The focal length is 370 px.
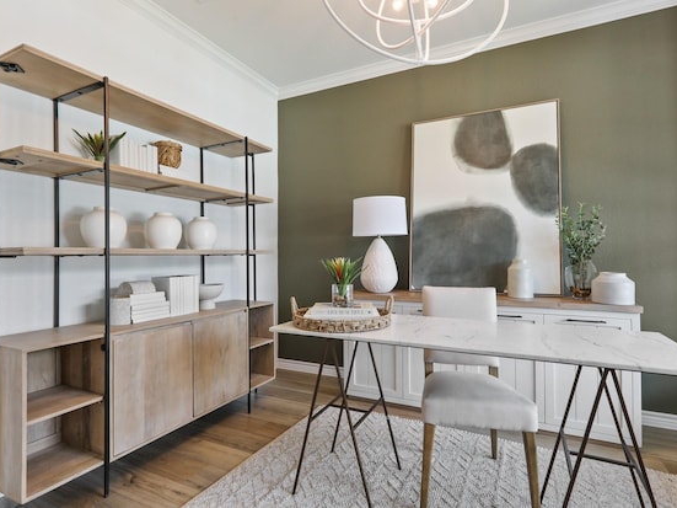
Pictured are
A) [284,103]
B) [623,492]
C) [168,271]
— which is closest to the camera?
[623,492]

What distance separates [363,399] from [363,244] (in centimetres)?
130

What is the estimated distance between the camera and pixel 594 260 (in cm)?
254

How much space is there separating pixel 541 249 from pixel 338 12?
2.19 metres

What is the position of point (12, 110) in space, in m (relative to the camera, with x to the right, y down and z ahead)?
(-1.60, -0.71, 1.87)

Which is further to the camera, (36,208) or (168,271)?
(168,271)

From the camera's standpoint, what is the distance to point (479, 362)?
203 centimetres

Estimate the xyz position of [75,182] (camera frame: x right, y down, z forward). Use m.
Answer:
(-1.46, -0.40, 2.11)

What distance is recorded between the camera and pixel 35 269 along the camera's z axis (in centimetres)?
194

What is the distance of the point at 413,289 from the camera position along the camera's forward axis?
3.02m

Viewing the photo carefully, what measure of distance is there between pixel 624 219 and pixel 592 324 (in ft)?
2.65

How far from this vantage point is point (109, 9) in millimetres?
2293

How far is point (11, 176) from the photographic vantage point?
1859 mm

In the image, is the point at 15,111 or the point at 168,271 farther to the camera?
the point at 168,271

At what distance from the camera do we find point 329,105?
3546 millimetres

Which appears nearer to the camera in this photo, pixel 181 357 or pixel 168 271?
pixel 181 357

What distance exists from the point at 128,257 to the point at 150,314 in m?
0.47

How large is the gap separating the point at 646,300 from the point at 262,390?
114 inches

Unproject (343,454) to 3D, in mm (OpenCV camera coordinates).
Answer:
(29, 1132, 2101)

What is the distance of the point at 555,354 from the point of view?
48.1 inches

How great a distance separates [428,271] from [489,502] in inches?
64.3

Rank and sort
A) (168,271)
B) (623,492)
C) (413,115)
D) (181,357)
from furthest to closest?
(413,115)
(168,271)
(181,357)
(623,492)

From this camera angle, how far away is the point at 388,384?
2.79 m
